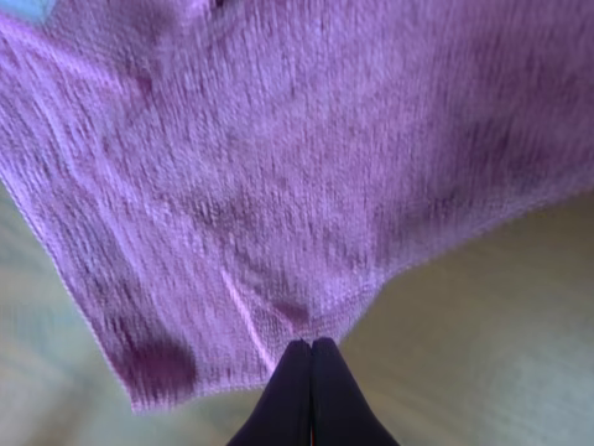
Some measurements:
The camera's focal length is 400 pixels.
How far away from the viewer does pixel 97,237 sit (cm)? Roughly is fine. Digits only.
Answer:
15
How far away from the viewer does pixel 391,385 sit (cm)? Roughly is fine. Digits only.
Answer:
17
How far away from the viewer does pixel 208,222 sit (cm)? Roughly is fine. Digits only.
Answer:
14
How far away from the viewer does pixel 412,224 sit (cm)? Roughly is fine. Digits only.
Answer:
13
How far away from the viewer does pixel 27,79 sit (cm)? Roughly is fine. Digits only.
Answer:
13
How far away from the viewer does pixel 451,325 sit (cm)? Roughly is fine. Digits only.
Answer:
15
